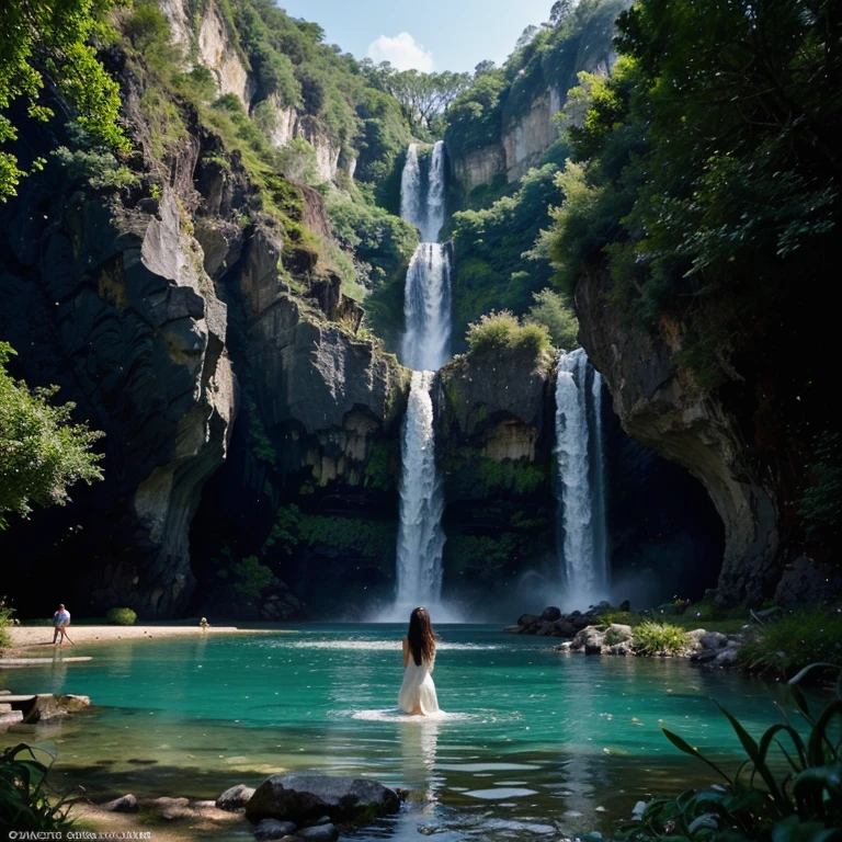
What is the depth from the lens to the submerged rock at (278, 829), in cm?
460.5
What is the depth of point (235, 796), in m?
5.18
